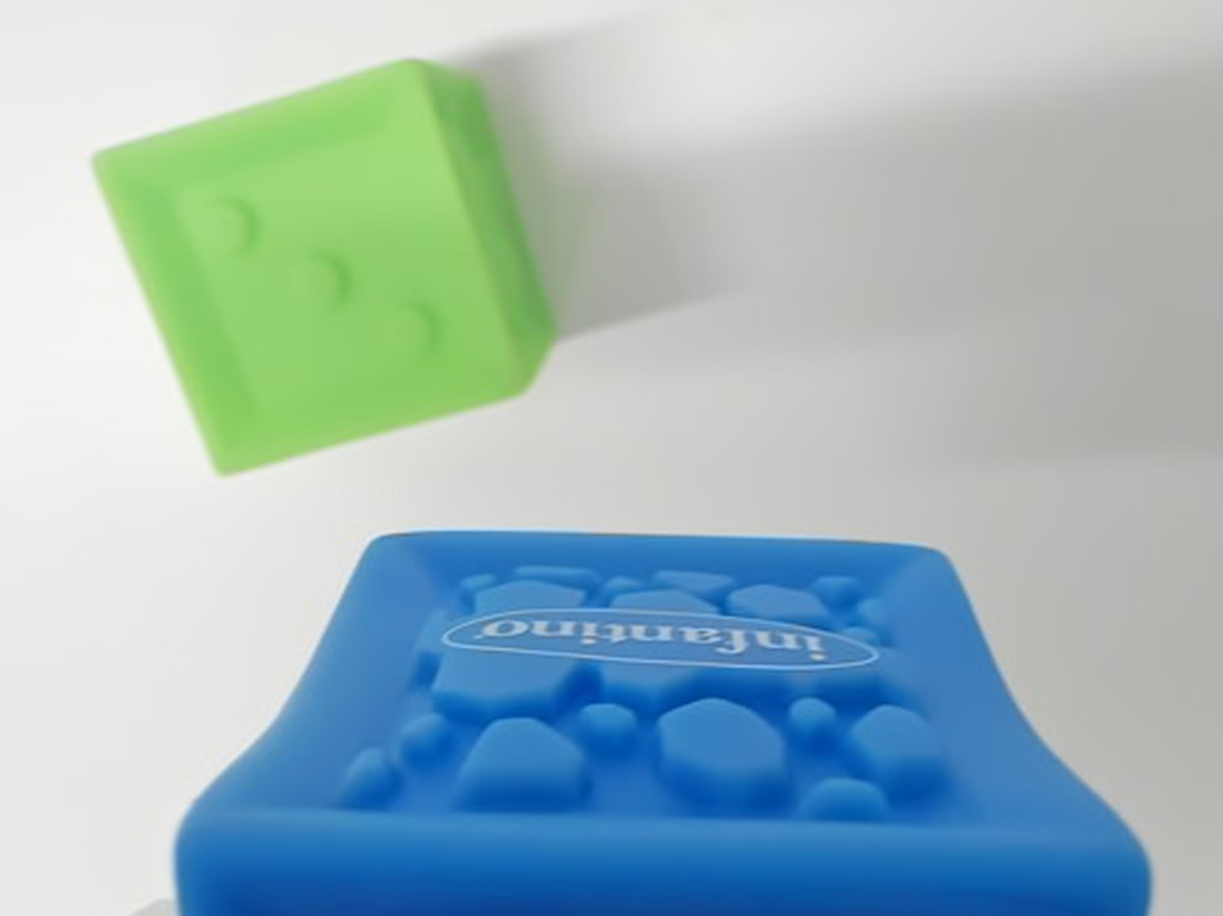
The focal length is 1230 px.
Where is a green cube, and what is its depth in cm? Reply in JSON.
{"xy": [325, 264], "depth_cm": 20.0}
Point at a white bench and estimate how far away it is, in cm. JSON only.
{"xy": [1138, 235], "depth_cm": 24.8}
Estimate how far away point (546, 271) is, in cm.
25.1
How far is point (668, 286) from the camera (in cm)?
25.2
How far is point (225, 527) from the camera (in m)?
0.267
